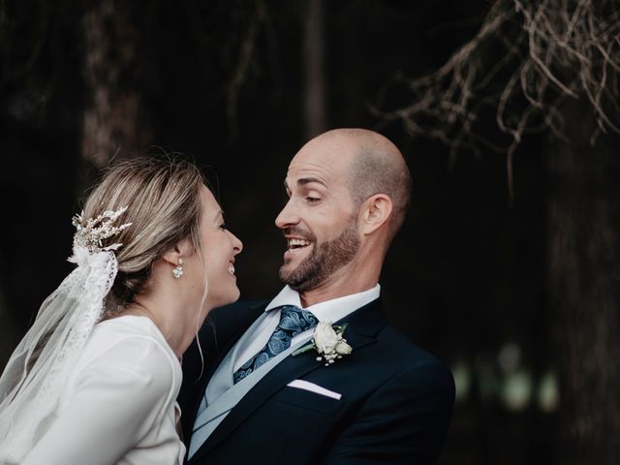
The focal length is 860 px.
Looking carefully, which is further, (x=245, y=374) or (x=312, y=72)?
(x=312, y=72)

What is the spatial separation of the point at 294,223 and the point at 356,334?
1.64 feet

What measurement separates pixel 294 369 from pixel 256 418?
0.75ft

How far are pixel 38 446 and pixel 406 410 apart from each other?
4.39 feet

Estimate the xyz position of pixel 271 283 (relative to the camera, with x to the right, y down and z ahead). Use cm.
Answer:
(-46, 62, 1046)

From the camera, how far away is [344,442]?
122 inches

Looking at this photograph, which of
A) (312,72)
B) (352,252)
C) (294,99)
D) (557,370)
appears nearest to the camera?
(352,252)

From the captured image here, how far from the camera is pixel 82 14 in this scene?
546 cm

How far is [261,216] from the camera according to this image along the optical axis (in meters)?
10.3

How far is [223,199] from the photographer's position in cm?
1041

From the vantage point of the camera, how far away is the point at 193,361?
11.6 feet

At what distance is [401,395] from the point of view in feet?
10.3

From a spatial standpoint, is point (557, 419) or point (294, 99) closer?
point (557, 419)

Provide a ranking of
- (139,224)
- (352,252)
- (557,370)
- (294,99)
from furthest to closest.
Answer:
1. (294,99)
2. (557,370)
3. (352,252)
4. (139,224)

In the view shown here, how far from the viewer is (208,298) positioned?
10.0 feet

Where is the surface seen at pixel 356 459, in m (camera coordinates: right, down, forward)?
(0.16, 0.80, 3.06)

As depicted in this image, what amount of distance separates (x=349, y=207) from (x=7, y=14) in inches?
120

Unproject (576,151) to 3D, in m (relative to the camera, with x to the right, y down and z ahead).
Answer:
(1.62, -0.49, 5.25)

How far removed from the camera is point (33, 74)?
6785 millimetres

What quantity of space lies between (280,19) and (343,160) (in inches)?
113

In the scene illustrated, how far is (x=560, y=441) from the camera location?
535 centimetres

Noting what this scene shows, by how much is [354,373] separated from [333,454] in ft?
1.00
